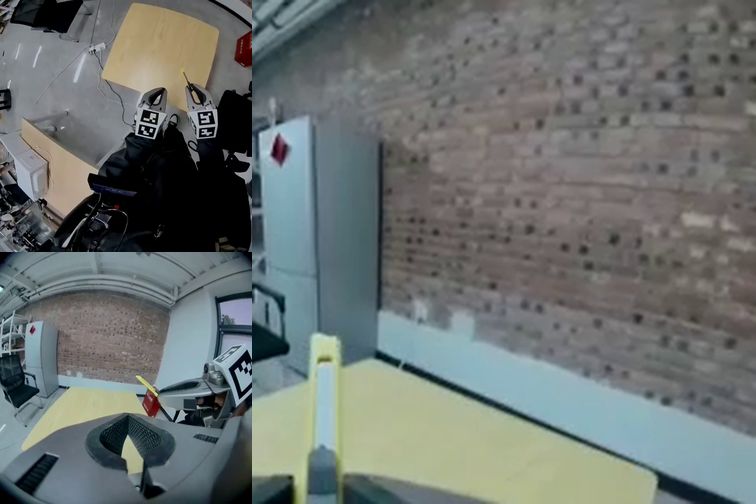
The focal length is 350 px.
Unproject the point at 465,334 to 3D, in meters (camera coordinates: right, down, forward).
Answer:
(-0.190, 0.443, 1.928)

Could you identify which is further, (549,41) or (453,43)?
(453,43)

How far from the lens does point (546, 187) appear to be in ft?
5.49

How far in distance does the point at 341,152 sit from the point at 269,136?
42.8cm

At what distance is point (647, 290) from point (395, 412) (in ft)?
4.07

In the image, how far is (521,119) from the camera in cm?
168.3

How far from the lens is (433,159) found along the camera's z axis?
75.36 inches

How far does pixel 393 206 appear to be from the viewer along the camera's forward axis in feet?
6.75

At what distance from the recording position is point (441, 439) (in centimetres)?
49.5

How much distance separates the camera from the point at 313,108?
2.28m

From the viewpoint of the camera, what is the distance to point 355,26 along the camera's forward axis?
6.624ft

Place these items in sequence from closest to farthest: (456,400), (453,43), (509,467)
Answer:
1. (509,467)
2. (456,400)
3. (453,43)

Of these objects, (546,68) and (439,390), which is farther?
(546,68)

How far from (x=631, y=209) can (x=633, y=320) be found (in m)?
0.44

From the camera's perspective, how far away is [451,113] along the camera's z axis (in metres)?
1.83

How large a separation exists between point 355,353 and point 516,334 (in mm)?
993

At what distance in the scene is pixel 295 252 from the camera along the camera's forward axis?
1.65 metres

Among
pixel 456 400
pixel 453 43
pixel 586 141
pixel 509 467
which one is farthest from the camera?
pixel 453 43

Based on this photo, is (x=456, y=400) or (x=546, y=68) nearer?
(x=456, y=400)

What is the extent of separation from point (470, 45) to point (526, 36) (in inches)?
11.43

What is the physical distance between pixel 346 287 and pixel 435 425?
152.7cm

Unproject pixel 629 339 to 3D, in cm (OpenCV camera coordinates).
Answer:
(53.2, 34.3, 156.8)

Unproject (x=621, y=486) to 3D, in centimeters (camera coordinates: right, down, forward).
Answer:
(18.8, 30.4, 46.5)
